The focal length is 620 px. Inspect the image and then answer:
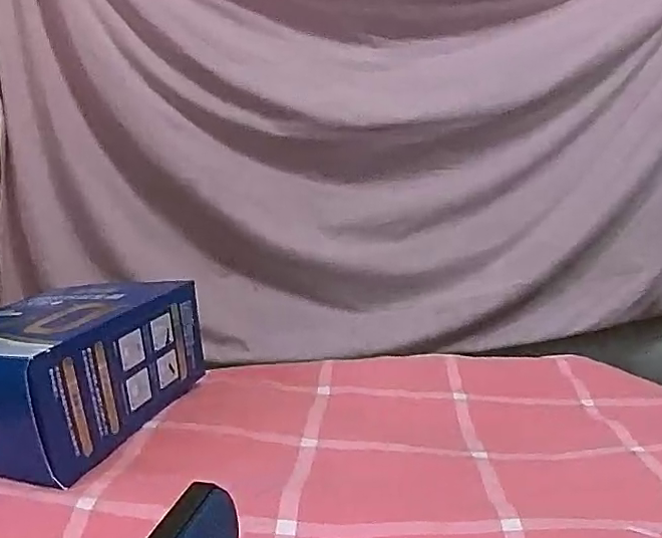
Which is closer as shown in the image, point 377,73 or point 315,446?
point 315,446

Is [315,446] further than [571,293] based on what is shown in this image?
No

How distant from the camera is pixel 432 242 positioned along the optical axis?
1.213 meters

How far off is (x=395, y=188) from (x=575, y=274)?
41.9cm

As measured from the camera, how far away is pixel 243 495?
0.309m

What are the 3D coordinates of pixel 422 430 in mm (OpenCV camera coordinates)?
(59, 107, 400)

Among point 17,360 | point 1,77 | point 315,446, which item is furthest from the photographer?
point 1,77

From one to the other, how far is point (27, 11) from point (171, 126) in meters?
0.429

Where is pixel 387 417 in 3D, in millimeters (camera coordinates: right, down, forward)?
(38, 103, 421)

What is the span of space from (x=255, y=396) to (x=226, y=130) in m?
0.824

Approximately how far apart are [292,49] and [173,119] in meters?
0.267

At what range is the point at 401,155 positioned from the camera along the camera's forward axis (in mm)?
1189

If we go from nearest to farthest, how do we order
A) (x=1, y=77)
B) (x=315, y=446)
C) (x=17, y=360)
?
(x=17, y=360)
(x=315, y=446)
(x=1, y=77)

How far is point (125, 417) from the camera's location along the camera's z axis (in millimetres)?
368

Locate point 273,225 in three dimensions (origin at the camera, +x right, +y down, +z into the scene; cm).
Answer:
(-11.4, -8.5, 120.4)

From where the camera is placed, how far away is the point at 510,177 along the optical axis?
3.917 ft

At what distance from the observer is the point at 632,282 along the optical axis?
3.990ft

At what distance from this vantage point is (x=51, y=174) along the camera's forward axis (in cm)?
116.0

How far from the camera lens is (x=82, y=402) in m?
0.328

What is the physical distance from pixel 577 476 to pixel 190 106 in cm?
103.9

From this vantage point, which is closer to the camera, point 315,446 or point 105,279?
point 315,446

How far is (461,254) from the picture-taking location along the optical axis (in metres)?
1.213

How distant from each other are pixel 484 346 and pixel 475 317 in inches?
2.98
